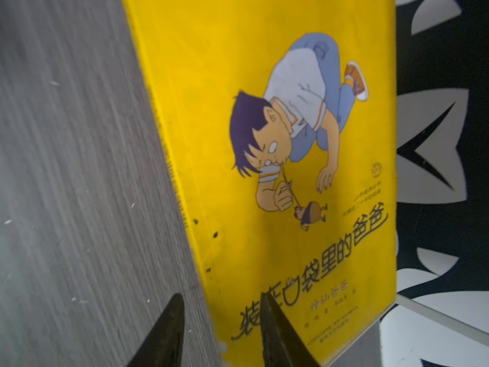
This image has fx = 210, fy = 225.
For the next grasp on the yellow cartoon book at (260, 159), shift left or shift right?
Right.
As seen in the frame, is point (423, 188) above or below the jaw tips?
Above.
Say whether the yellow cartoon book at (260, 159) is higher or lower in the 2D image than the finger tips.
Higher.
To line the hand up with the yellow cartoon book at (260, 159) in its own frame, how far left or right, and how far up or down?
0.020 m to the right, then 0.052 m up.
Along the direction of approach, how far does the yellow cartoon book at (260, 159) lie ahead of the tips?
About 0.036 m.
